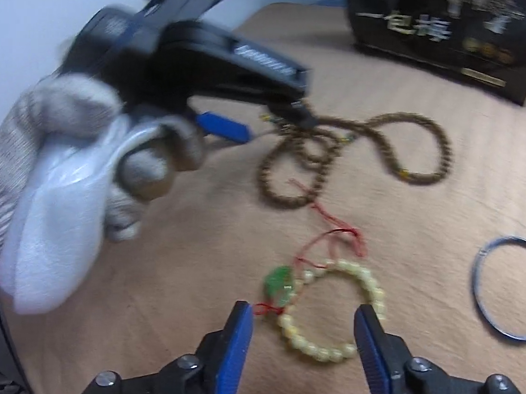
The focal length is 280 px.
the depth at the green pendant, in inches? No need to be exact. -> 7 inches
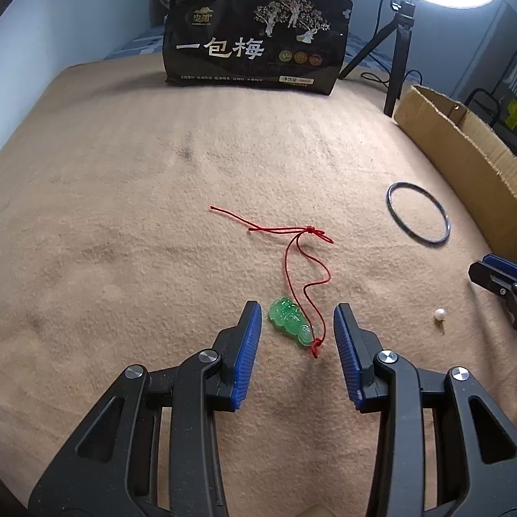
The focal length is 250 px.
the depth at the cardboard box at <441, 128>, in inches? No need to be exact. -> 9 inches
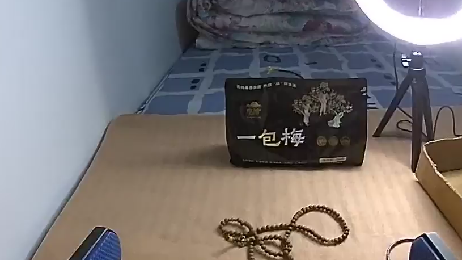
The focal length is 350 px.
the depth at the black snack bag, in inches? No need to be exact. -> 23 inches
